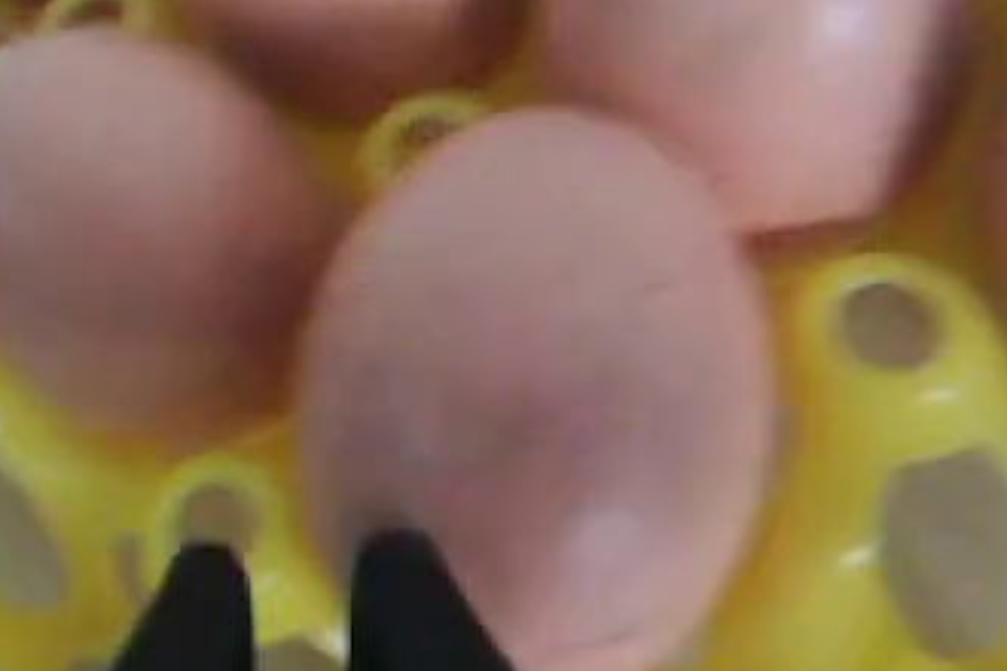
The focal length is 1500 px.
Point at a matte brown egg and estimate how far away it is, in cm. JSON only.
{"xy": [129, 224], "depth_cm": 14.7}
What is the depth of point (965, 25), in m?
0.142
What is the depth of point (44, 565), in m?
0.183
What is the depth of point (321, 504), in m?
0.137
